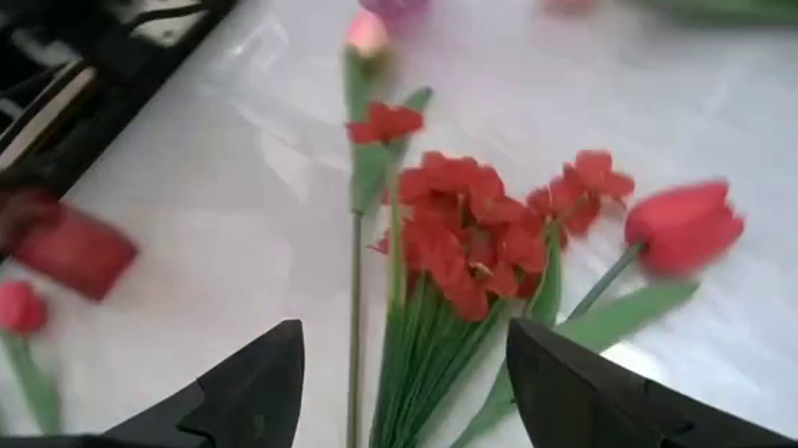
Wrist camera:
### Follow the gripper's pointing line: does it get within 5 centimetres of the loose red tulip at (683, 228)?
nope

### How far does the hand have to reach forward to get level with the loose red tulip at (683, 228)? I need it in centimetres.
9.8 centimetres along the approach axis.

